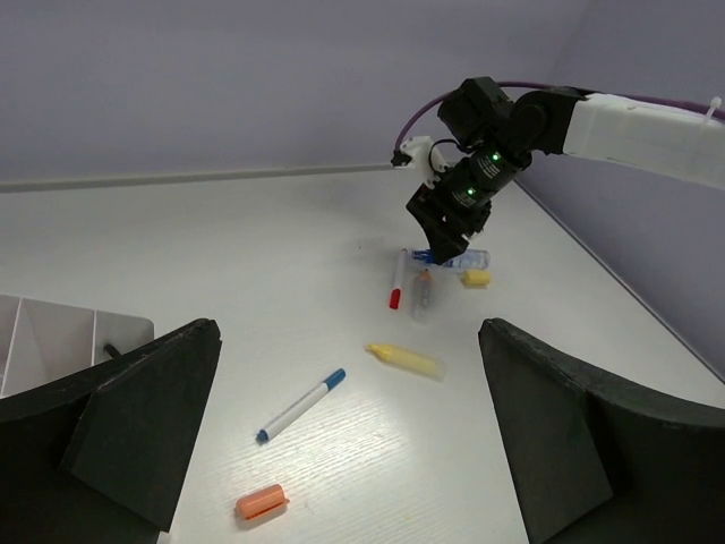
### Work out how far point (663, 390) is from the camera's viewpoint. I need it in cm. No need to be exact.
64

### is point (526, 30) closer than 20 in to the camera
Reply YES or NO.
NO

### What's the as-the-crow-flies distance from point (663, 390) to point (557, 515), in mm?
681

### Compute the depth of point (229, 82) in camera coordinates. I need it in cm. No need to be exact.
64

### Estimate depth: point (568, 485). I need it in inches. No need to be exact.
3

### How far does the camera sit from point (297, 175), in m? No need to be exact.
0.77

